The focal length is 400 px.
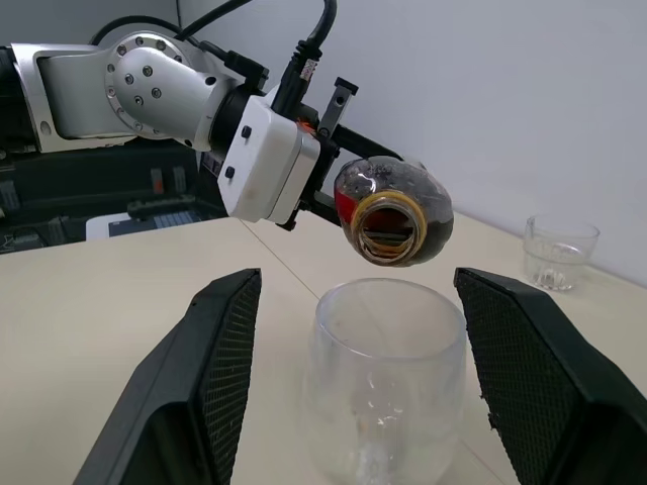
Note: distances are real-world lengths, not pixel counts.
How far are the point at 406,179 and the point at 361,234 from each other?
3.2cm

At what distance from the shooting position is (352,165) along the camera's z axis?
0.194 m

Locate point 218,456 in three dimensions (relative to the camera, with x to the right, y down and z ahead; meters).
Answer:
(-0.016, 0.035, 0.066)

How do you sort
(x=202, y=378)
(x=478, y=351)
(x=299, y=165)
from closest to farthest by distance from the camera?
(x=202, y=378)
(x=478, y=351)
(x=299, y=165)

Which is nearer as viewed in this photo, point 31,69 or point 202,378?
point 202,378

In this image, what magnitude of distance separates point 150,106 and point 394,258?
15.9 cm

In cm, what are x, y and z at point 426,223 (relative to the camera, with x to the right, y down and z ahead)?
(4.4, -0.8, 16.5)

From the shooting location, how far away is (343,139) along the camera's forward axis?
0.751 feet

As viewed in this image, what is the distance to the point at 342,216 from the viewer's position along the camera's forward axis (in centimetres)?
18.9

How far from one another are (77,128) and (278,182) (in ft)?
0.464

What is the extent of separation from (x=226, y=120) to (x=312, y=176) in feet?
0.184

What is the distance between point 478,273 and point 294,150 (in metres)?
0.104

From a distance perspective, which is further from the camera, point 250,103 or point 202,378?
point 250,103

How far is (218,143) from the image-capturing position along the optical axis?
0.227 m

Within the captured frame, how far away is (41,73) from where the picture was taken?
0.724 ft

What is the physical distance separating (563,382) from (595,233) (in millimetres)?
546

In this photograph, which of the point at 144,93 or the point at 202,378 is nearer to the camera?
the point at 202,378

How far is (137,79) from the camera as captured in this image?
8.48 inches

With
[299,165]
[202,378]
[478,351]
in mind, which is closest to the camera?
[202,378]

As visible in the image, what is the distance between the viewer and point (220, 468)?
0.067 meters

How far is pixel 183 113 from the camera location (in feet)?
0.723

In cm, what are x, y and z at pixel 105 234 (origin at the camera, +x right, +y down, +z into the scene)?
(-50.8, -1.8, 95.1)

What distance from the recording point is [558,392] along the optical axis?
0.061 meters
